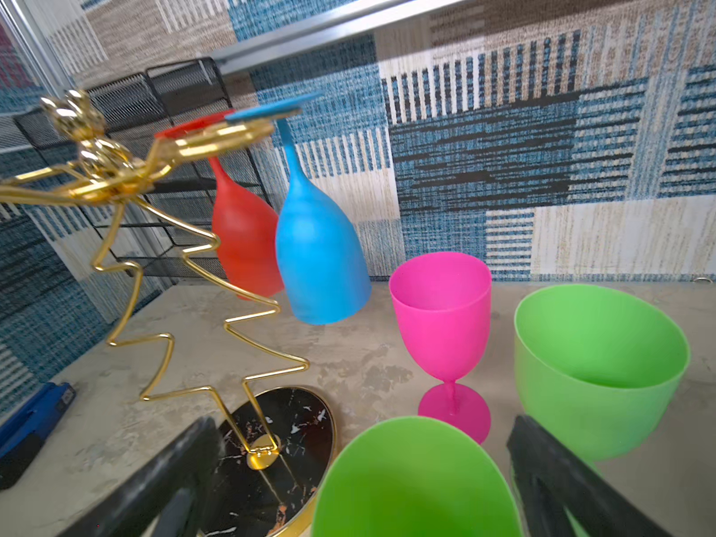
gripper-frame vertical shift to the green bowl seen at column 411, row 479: Down by 8.1 centimetres.
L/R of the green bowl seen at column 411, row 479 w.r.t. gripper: Right.
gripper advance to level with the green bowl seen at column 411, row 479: 3.4 centimetres.
